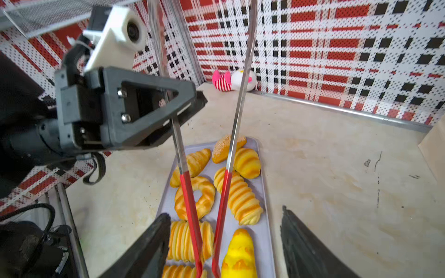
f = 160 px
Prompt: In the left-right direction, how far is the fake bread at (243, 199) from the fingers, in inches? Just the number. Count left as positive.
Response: -1.6

